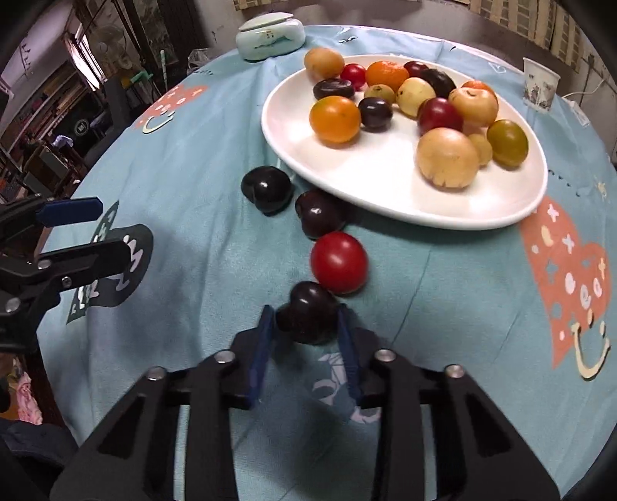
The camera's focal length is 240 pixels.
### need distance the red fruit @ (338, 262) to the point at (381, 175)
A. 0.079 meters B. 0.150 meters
A

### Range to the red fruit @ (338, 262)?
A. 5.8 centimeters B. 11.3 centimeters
B

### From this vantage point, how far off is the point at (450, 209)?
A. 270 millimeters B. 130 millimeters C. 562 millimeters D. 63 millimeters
B

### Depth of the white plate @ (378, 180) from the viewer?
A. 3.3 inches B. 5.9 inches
B

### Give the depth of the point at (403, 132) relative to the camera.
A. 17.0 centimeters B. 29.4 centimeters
A

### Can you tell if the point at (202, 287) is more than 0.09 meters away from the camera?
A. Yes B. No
A

